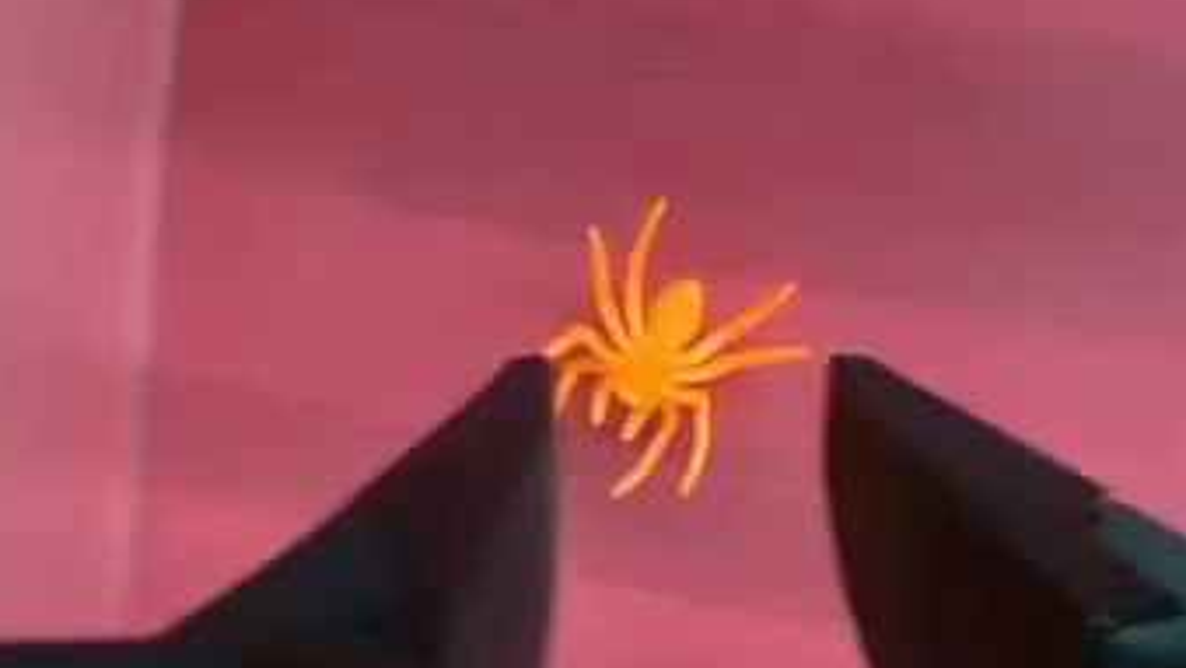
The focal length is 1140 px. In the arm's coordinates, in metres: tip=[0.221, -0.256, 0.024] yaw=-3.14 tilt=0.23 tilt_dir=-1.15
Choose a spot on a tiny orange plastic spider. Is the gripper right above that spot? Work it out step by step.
Tiny orange plastic spider: pixel (652, 361)
Where the gripper would land: (708, 324)
Offset right in the image ~ -0.006 m
Offset up in the image ~ -0.005 m
Image right, in the arm's axes = (cos(yaw), sin(yaw)) = (cos(-3.14), sin(-3.14)) = (-1.000, -0.002)
Image up, in the arm's axes = (-sin(yaw), cos(yaw)) = (0.002, -1.000)
Move = offset right * image right + offset up * image up = -0.006 * (-1.000, -0.002) + (-0.005) * (0.002, -1.000) = (0.006, 0.005) m
Goal = tip + move = (0.221, -0.256) + (0.006, 0.005) = (0.227, -0.251) m
Length of the move = sqrt(0.006**2 + 0.005**2) = 0.008 m
Lined up (within 0.02 m)? 0.008 < 0.02, so yes
